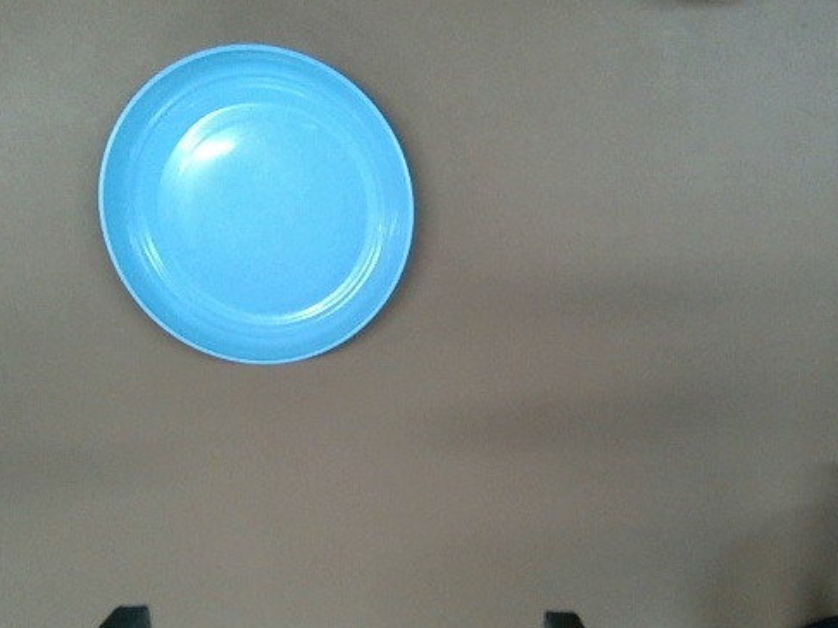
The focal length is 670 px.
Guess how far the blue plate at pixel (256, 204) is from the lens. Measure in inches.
17.5

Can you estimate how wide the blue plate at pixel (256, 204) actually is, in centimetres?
20.2

